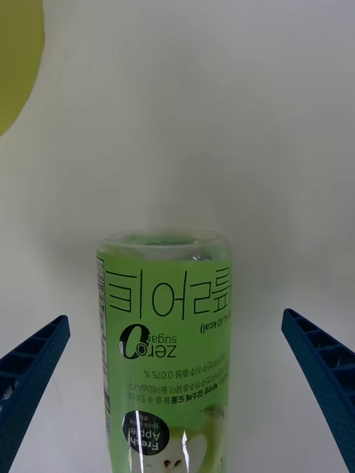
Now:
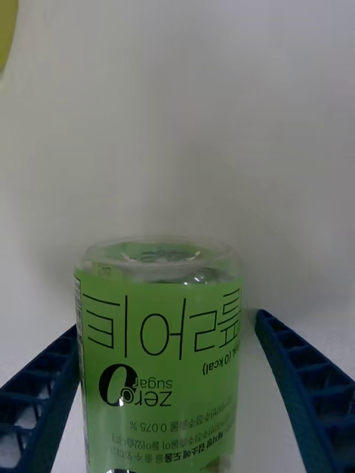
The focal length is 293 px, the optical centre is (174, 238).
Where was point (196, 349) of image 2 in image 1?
[195, 312]
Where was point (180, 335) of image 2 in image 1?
[182, 300]
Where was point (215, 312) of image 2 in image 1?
[209, 283]
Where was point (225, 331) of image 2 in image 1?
[217, 299]
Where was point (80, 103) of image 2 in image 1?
[96, 118]
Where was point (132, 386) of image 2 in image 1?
[146, 341]
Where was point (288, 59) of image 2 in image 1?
[268, 83]
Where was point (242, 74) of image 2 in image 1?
[231, 95]
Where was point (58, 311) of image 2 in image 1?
[75, 297]
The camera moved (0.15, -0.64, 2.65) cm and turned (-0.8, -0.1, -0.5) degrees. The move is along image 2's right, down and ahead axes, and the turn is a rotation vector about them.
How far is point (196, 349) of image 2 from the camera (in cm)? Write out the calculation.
Same point in image 1: (195, 312)
Lens distortion: small
Corrected for the turn = (195, 312) rotated by (0.8, 0.1, 0.5) degrees = (195, 308)
Shift in y = 308 - 349 = -41 px
Pixels from centre = 308 - 238 = 70 px
Depth = (focal length * move down - pixels from centre * move ahead) / shift = (293 * (-0.64) - 70 * 2.65) / (-41) = (-187.52 - 185.5) / (-41) = -373.02 / (-41) = 9.1 cm
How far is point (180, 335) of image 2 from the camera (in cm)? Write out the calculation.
Same point in image 1: (182, 300)
Lens distortion: small
Corrected for the turn = (182, 300) rotated by (0.8, 0.1, 0.5) degrees = (182, 296)
Shift in y = 296 - 335 = -39 px
Pixels from centre = 296 - 238 = 58 px
Depth = (focal length * move down - pixels from centre * move ahead) / shift = (293 * (-0.64) - 58 * 2.65) / (-39) = (-187.52 - 153.7) / (-39) = -341.22 / (-39) = 8.7 cm
